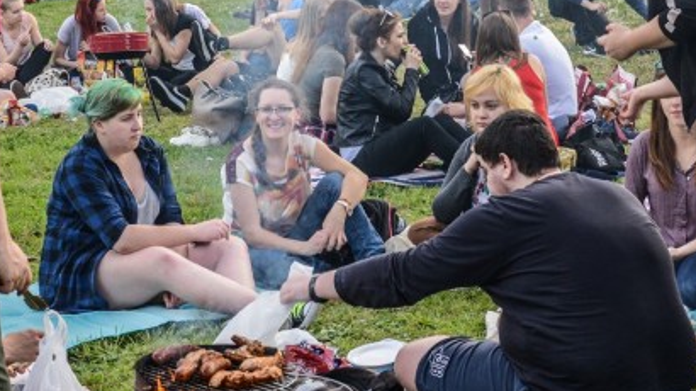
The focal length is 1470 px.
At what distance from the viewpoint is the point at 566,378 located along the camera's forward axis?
498 cm

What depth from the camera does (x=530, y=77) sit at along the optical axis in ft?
29.4

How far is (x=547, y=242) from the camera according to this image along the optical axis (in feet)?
16.0

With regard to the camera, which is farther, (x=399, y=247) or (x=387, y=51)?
(x=387, y=51)

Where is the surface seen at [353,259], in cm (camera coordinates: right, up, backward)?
(3, -34, -799)

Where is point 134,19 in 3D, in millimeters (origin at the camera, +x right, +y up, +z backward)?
(-2466, 2035, -17082)

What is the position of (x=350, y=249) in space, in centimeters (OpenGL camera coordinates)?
(1, -29, -806)

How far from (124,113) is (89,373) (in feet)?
4.08

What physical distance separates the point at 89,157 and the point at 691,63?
308 cm

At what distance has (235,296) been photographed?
7128 millimetres

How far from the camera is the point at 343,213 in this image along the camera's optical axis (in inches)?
311

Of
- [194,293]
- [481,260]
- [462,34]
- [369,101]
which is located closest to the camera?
[481,260]

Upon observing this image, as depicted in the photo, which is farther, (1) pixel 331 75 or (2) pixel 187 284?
(1) pixel 331 75

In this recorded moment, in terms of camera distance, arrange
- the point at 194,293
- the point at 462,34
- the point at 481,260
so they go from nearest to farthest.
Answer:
1. the point at 481,260
2. the point at 194,293
3. the point at 462,34

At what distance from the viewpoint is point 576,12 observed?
48.6 ft

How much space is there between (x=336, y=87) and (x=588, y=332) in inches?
234

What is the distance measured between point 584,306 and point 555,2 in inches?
408

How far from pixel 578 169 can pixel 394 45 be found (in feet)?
5.07

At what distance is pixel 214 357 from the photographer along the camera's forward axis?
177 inches

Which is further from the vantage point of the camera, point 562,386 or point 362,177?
point 362,177

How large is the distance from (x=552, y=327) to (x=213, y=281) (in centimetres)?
262

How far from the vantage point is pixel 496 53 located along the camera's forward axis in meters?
9.01

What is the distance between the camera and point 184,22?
513 inches
